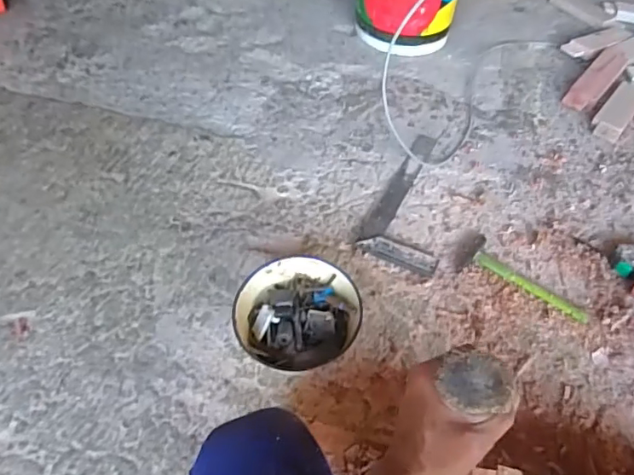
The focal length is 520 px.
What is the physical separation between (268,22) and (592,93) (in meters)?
0.90

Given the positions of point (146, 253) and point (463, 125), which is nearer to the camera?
point (146, 253)

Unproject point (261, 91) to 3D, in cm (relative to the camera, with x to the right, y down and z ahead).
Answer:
(-12.7, -35.3, 125.4)

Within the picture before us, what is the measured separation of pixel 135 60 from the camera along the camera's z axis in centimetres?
132.5

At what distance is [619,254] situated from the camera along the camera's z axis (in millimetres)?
881

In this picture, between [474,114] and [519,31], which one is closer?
[474,114]

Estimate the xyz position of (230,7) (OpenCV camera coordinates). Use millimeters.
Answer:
(-241, -668, 1508)

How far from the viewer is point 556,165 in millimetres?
1079

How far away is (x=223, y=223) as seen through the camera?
0.99 metres

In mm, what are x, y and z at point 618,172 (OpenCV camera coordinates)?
(669, -145, 1057)

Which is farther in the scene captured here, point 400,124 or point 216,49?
point 216,49

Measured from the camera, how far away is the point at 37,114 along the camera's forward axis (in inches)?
46.88

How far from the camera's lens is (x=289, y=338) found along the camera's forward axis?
78.2cm

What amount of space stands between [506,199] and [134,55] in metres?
0.97

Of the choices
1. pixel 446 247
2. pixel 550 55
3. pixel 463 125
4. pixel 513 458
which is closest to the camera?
pixel 513 458

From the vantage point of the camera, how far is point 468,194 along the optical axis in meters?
1.02

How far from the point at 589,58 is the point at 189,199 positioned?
3.600 feet

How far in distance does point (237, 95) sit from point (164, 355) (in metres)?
0.66

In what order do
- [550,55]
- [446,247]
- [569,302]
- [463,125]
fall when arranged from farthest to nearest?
[550,55], [463,125], [446,247], [569,302]

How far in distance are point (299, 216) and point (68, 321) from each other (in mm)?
409

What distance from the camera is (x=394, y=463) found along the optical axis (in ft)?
1.32

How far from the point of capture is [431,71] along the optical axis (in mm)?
1308

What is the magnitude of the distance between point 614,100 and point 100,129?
121.2 centimetres
